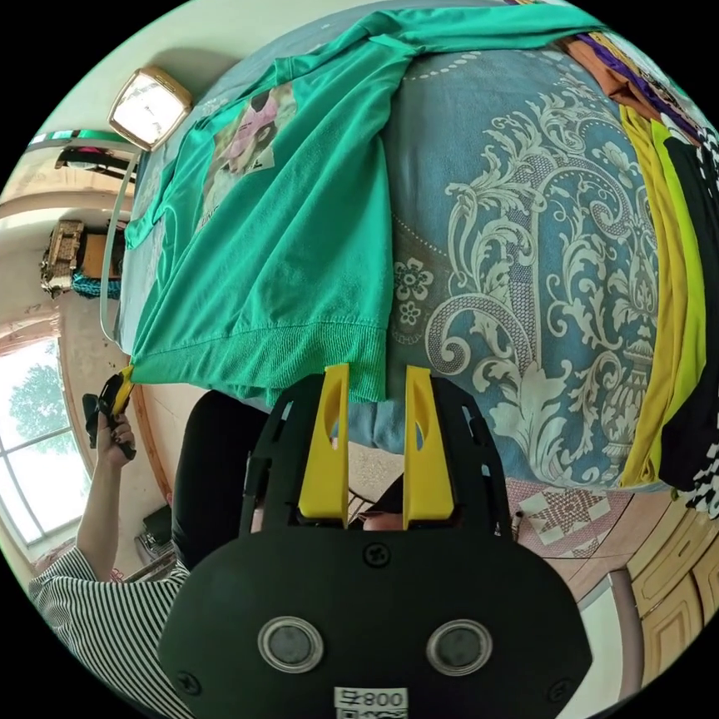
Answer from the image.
- So how far away from us is point (x=349, y=299) in this picture? Round it. Answer in a sentence.
- I'd estimate 20 centimeters.
- For this image, determine the depth of point (x=476, y=293). Round it. Tell me briefly.
- 17 centimeters or so.
- Need depth of point (x=311, y=235) from the camera. Round it. Tell me briefly.
- 20 centimeters.
- Point (x=280, y=269) from point (x=484, y=316), distance? Round it. Tell me briefly.
- Approximately 19 centimeters.
- Work out how much farther point (x=280, y=269) lies from the camera than point (x=484, y=316) does. Round it. Tell me briefly.
- Just about 4 centimeters.
- Which sits closer to the camera, point (x=224, y=422) or point (x=407, y=564), in this frame? Tell me briefly.
- point (x=407, y=564)
